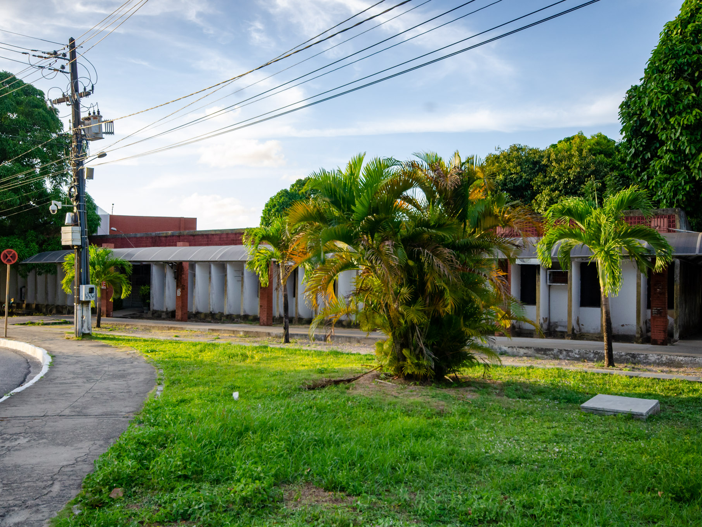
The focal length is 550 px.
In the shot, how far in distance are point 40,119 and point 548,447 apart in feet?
106

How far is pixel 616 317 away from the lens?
16566 mm

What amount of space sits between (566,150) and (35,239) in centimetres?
2908

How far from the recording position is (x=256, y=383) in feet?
30.4

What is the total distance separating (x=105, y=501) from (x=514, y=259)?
7411 mm

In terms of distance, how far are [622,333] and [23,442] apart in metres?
15.7

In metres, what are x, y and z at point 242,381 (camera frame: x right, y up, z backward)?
(-1.89, -2.06, -9.52)

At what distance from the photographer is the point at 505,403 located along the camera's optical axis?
27.0 ft

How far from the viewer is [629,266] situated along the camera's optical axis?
53.7 ft

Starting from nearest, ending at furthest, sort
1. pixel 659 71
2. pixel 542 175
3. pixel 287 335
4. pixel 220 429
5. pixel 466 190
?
pixel 220 429
pixel 466 190
pixel 287 335
pixel 659 71
pixel 542 175

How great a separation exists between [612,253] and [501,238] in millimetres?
3573

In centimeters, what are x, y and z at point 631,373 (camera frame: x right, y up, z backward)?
(575, -225, -1145)

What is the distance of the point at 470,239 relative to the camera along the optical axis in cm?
891

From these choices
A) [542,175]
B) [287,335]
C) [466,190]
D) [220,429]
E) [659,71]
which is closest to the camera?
[220,429]

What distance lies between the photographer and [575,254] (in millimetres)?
16420

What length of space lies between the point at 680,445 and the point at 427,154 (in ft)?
17.8

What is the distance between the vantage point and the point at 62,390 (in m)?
9.19

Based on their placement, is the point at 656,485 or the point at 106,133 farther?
the point at 106,133

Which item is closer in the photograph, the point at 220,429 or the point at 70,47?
the point at 220,429

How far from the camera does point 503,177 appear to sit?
29374 millimetres

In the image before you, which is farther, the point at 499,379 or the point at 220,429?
the point at 499,379

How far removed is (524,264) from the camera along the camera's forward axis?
57.9ft

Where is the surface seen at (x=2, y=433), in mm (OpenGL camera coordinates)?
(-4195, -2043, -6482)
